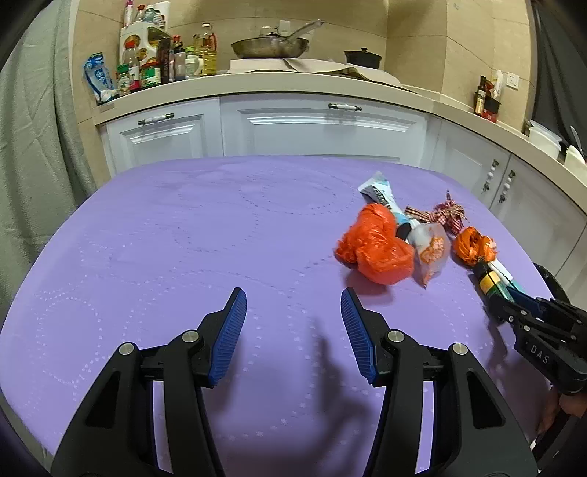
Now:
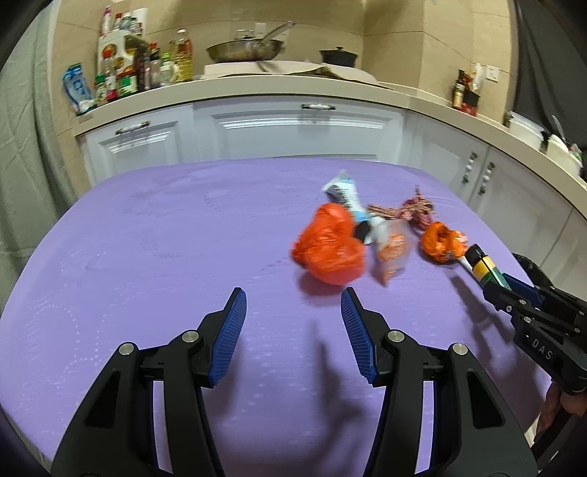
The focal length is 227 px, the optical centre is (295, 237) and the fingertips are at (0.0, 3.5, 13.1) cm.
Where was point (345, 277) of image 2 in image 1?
[394, 278]
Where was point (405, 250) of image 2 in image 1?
[444, 253]
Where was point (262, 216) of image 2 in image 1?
[301, 213]
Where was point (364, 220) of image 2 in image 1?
[405, 222]
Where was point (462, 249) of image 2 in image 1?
[492, 254]
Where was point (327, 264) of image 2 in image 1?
[380, 264]
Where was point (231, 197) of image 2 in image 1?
[266, 193]
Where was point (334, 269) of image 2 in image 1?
[387, 269]
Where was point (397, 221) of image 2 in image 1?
[436, 225]
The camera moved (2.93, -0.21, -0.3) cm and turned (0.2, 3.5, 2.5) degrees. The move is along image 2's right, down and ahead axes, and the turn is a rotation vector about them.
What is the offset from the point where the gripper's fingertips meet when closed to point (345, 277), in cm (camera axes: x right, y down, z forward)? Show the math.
Match in image 1: (394, 278)
Lens distortion: too large to triangulate
Depth ≈ 16.6 cm
Right of the camera ≈ 3.8 cm
Down from the camera ≈ 3.0 cm
From the fingertips = (right, down, depth) − fingertips = (3.8, 3.0, 16.6) − (0.0, 3.5, 13.1) = (3.8, -0.5, 3.5) cm
Between the fingers? no
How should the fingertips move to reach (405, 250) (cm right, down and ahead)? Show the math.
Match in image 1: (444, 253)
Lens distortion: too large to triangulate
Depth ≈ 19.9 cm
Right of the camera ≈ 10.6 cm
Down from the camera ≈ 1.2 cm
From the fingertips = (right, down, depth) − fingertips = (10.6, 1.2, 19.9) − (0.0, 3.5, 13.1) = (10.6, -2.3, 6.8) cm
Between the fingers? no
